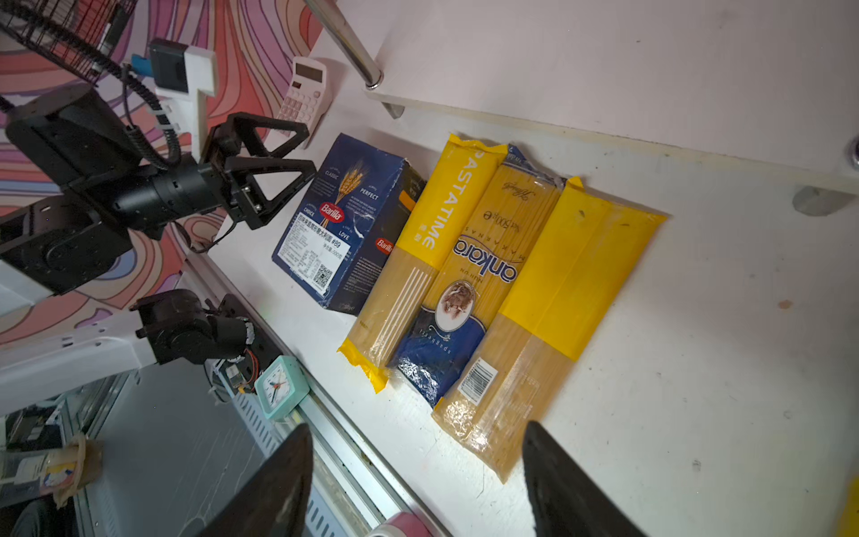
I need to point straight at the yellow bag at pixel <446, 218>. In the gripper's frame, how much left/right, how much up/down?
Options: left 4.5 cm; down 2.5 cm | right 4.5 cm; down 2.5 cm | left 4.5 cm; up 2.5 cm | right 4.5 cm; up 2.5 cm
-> right 4.5 cm; down 2.5 cm
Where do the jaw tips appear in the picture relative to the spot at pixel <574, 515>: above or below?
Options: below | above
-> above
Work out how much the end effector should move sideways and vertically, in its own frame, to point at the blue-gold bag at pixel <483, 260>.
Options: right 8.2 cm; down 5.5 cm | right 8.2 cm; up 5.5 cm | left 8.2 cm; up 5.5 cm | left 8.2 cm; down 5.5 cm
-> right 8.2 cm; down 5.5 cm
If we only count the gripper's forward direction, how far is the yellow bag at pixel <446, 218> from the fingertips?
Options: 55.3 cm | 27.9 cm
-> 27.9 cm
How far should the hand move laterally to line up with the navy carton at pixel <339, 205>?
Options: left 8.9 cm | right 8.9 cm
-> left 8.9 cm
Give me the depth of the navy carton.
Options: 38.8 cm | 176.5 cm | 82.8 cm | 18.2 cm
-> 38.8 cm
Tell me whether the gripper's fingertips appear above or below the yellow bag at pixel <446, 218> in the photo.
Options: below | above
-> below
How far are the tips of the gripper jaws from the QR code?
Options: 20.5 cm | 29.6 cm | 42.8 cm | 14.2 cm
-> 29.6 cm
